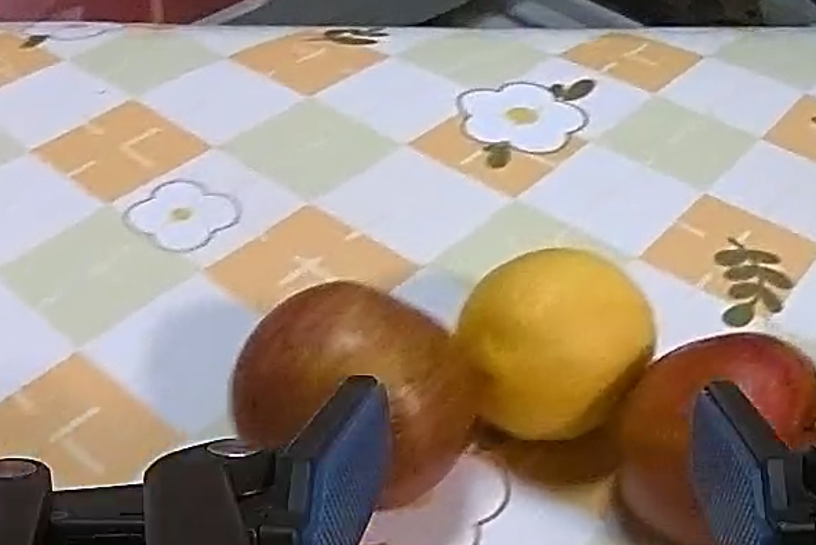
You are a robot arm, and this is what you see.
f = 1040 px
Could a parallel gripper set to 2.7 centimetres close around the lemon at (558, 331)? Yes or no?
no
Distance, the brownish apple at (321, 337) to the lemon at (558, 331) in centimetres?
6.7 centimetres
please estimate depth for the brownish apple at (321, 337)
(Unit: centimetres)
25.7 centimetres
